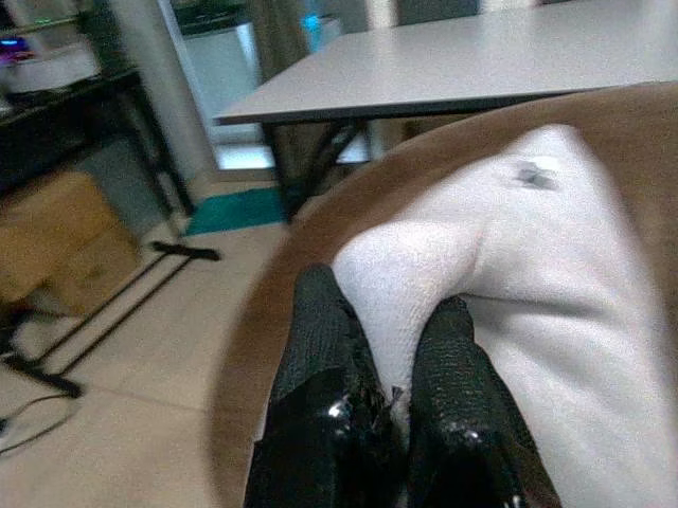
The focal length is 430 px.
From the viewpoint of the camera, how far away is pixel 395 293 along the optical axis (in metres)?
0.067

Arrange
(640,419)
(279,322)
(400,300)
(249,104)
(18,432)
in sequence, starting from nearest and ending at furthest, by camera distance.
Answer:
(400,300) → (640,419) → (279,322) → (249,104) → (18,432)

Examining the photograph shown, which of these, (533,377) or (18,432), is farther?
(18,432)

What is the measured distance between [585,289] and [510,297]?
0.020 m

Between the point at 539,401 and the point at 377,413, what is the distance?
0.060 metres

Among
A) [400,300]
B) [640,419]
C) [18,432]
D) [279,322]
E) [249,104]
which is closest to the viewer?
[400,300]

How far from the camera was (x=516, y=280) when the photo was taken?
10.3 cm

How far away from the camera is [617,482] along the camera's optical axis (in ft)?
0.297

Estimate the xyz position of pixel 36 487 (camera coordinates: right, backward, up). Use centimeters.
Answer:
(-68.2, -97.1, -53.3)

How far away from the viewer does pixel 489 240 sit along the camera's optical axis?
10.4cm

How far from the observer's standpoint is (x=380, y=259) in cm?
7.4

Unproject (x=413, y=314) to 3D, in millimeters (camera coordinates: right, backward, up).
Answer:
(11, -66, -10)

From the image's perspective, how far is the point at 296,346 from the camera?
0.064 m

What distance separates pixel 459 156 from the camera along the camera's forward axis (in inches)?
17.82

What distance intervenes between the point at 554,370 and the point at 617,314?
2.2 cm

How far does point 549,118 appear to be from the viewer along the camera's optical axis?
44.8cm

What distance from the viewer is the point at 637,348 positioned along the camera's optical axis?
3.97 inches

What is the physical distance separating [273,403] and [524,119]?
474 mm

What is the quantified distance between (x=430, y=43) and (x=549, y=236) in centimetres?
83.6

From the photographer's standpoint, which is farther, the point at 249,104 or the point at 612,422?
the point at 249,104

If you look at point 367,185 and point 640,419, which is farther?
point 367,185

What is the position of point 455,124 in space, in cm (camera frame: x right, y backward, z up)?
(13.0, -48.8, 14.2)
